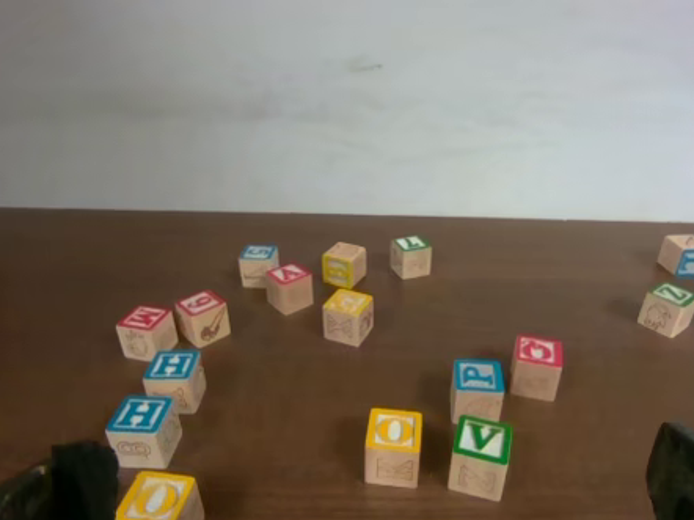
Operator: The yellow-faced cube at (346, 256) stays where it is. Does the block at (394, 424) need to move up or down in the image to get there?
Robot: Up
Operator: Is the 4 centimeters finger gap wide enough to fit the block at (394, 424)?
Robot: Yes
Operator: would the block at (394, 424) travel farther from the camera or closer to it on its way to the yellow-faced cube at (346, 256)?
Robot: Farther
